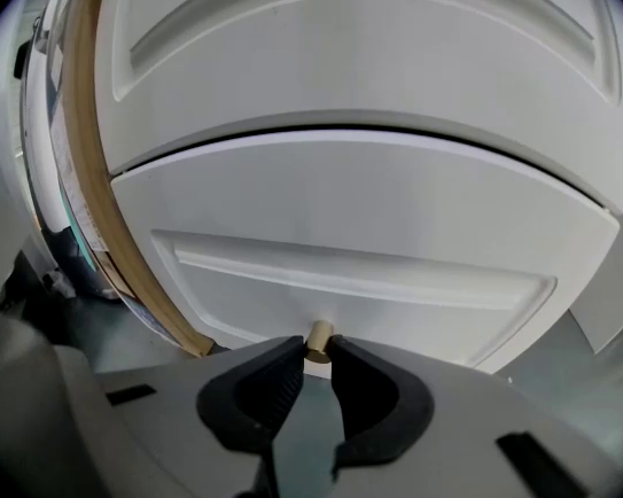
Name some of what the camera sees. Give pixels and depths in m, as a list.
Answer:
- small beige knob (319, 334): 0.111 m

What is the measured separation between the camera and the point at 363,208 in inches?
2.46

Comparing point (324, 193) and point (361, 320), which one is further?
point (361, 320)

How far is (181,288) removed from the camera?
0.479 feet

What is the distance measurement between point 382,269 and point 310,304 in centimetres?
5.1

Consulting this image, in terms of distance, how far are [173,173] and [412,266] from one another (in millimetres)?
129

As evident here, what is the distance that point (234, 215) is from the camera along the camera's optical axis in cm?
8.0

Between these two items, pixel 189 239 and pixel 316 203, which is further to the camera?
pixel 189 239

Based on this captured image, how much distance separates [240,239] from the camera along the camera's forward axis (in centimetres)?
9.1

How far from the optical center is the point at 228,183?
0.232 ft

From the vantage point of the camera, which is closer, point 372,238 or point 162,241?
point 372,238

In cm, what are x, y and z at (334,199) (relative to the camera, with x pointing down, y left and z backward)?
(-1.9, -0.9, -6.3)

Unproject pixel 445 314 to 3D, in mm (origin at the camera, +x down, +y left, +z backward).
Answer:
(38, -78, -82)

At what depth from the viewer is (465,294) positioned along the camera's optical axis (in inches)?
2.82

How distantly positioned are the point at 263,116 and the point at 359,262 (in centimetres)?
7.1

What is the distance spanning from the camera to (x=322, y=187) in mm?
62

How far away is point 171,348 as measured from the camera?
26.7 centimetres

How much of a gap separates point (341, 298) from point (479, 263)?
0.072 m
